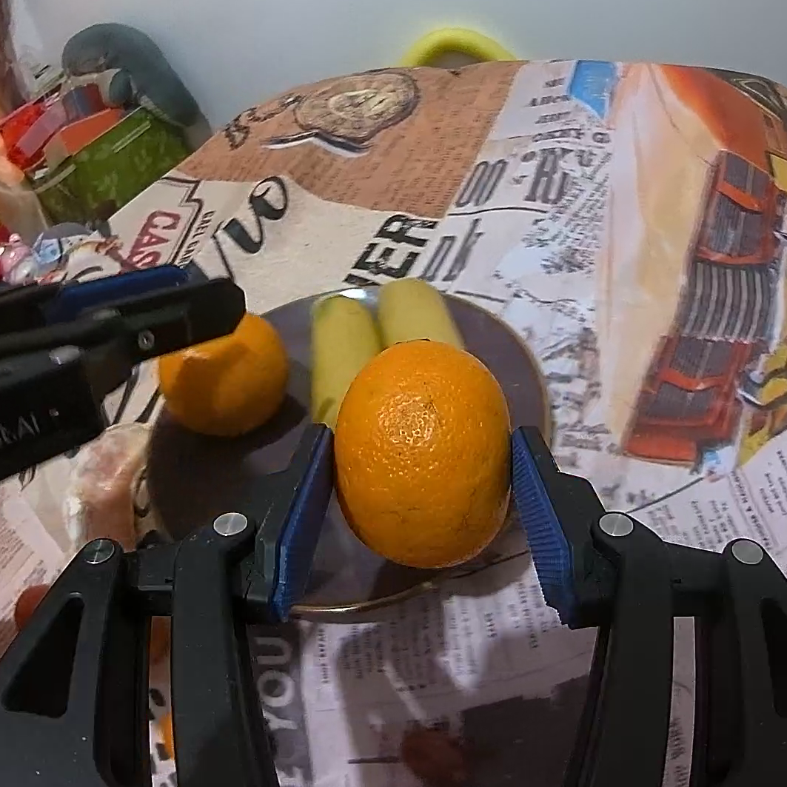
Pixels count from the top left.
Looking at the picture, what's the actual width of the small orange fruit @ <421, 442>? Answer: Approximately 4.3 centimeters
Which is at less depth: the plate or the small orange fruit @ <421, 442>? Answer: The small orange fruit
